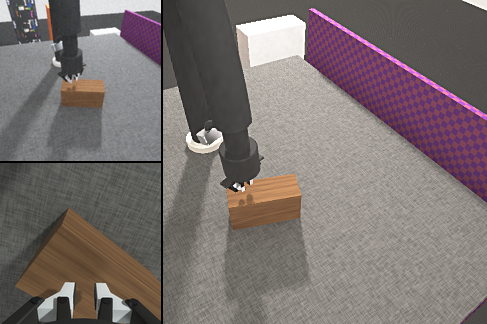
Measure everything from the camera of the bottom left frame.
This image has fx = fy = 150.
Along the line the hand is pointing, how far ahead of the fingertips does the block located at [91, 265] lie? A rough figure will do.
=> 1cm
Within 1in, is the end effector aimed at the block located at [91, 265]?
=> Yes
